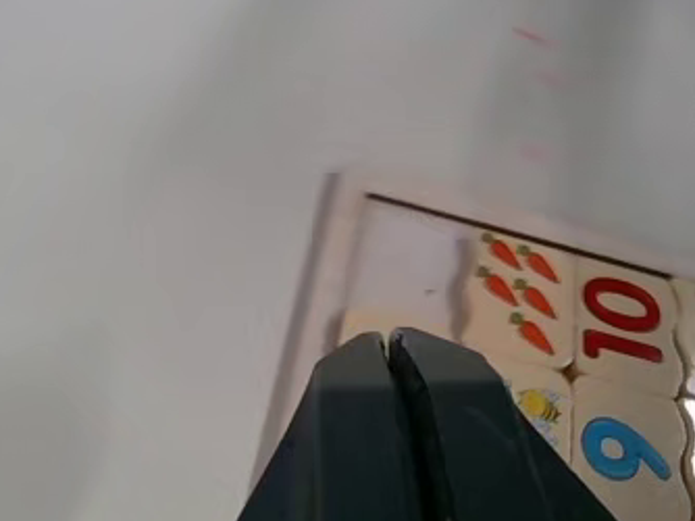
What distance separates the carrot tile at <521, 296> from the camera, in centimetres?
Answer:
20.6 cm
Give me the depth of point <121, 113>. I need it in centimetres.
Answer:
21.8 cm
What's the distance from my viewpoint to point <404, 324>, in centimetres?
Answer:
19.6 cm
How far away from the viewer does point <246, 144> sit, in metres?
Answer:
0.222 m
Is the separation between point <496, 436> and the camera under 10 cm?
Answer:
Yes
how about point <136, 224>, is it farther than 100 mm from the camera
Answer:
Yes
